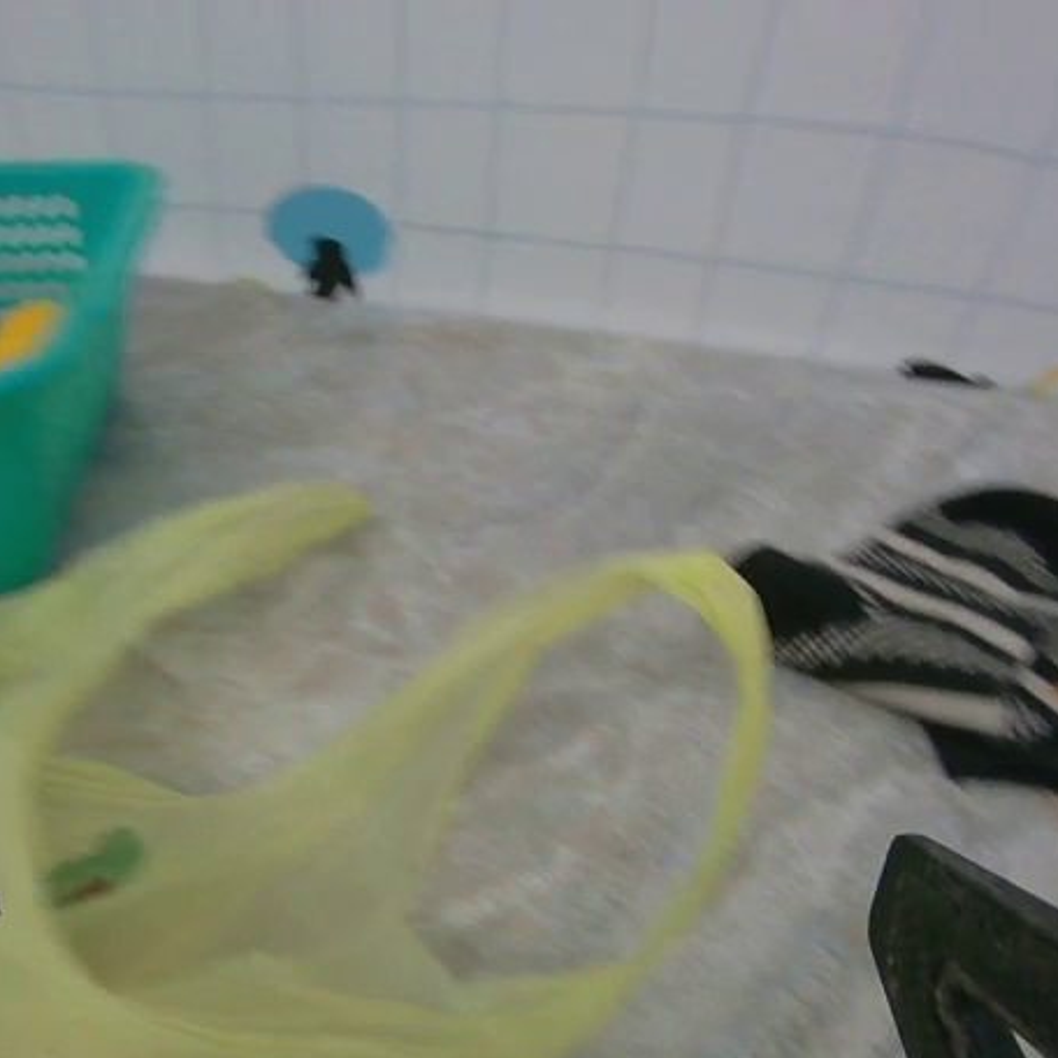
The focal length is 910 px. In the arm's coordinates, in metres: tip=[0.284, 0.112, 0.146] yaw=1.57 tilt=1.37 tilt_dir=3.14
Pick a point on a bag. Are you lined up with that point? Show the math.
Bag: pixel (247, 968)
Where the gripper would land, going straight down: below the picture
Gap right in the picture ≈ -0.046 m
Gap up in the picture ≈ 0.064 m
Picture right, in the arm's axes = (cos(yaw), sin(yaw)) = (cos(1.57), sin(1.57)) = (0.001, 1.000)
Picture up, in the arm's axes = (-sin(yaw), cos(yaw)) = (-1.000, 0.001)
Move = gap right × picture right + gap up × picture up = -0.046 × (0.001, 1.000) + 0.064 × (-1.000, 0.001) = (-0.064, -0.046) m
Target = tip + move = (0.284, 0.112) + (-0.064, -0.046) = (0.220, 0.066) m
Length of the move = √((-0.064)² + (-0.046)²) = 0.079 m
Lined up (within 0.02 m)? 0.079 ≥ 0.02, so no
